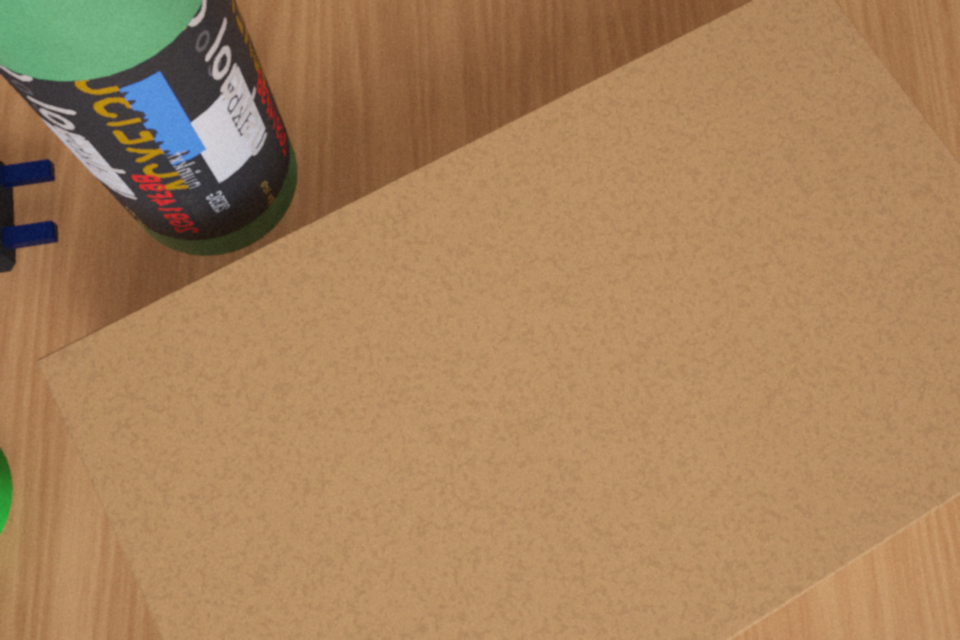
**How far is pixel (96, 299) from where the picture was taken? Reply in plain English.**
I'd say 295 mm.

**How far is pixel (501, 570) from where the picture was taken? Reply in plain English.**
I'd say 227 mm.

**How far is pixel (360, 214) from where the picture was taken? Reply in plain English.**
I'd say 252 mm.

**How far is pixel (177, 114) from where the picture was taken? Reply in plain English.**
I'd say 217 mm.

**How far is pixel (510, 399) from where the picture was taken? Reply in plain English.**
I'd say 239 mm.

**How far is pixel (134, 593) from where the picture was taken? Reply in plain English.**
I'd say 271 mm.

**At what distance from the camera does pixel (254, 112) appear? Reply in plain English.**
About 248 mm from the camera.

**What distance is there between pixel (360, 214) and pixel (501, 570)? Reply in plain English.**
approx 104 mm

